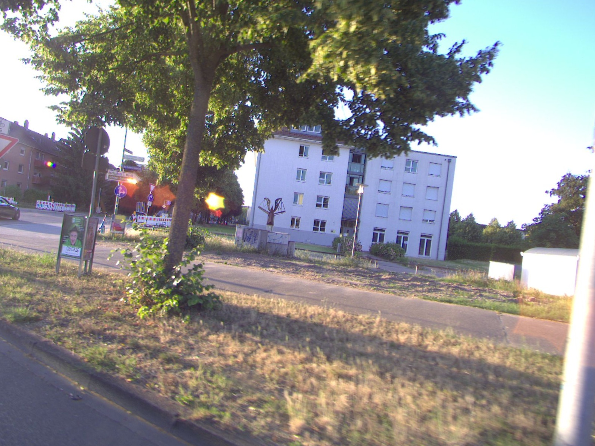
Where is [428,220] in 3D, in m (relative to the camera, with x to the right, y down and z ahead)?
(15.45, -0.20, 44.52)

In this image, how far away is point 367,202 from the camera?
4366cm

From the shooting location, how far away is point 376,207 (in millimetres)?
43840

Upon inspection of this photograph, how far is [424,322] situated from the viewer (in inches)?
296

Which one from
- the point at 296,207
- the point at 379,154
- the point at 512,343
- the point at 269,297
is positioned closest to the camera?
the point at 379,154

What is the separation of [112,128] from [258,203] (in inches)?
1370

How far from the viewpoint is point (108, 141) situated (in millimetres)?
8064

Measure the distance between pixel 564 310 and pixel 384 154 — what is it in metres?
10.1

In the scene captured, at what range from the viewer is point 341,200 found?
142 feet

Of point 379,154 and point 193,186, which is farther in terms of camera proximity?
point 193,186

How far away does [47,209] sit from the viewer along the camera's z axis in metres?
45.5

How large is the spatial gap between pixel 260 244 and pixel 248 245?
611 millimetres

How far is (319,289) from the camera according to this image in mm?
10265

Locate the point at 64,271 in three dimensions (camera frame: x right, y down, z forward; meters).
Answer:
(-5.27, 1.06, 7.99)

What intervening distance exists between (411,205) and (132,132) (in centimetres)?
3960

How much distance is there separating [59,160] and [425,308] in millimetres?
64453

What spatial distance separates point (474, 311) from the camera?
9.37 m

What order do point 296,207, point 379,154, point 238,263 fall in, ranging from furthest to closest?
point 296,207 > point 238,263 > point 379,154

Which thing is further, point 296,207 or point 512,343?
point 296,207

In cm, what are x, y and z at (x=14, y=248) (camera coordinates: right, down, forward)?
(-891, 78, 1104)

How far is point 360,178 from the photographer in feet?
146

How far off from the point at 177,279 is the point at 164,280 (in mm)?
323

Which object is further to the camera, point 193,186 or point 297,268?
point 297,268
